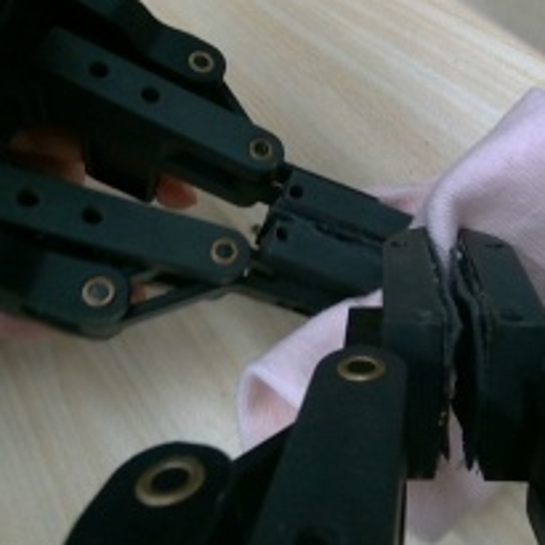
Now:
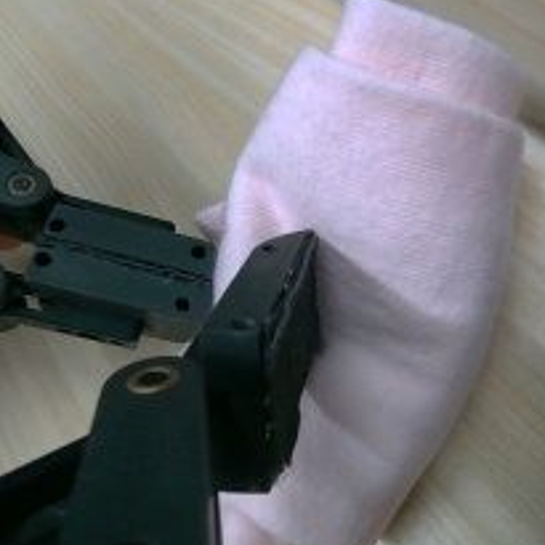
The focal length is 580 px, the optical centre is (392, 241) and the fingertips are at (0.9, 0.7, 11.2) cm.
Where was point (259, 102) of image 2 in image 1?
[400, 88]
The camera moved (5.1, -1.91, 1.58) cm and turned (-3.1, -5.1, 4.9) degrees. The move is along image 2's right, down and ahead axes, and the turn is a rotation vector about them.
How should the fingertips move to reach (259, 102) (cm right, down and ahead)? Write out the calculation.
In image 1: (400, 88)
Lens distortion: small
With the camera's turn undone = (400, 88) rotated by (3.1, 5.1, -4.9) degrees = (438, 51)
Parallax in x = 438 − 259 = 179 px
Pixels from centre = 438 − 392 = 46 px
Depth = (focal length × move right − pixels from centre × move ahead) ÷ parallax = (580 × 5.1 − 46 × 1.58) ÷ 179 = (2958 − 72.68) ÷ 179 = 2885.32 ÷ 179 = 16.1 cm
Right of the camera = (x − centre x) × depth ÷ focal length = (259 − 392) × 16.1 ÷ 580 = -3.7 cm
Down from the camera = (y − centre y) × depth ÷ focal length = (102 − 241) × 16.1 ÷ 580 = -3.9 cm
Offset = (right, down, depth) − fingertips = (-3.7, -3.9, 16.1) − (0.9, 0.7, 11.2) = (-4.6, -4.6, 4.9) cm
Between the fingers? no
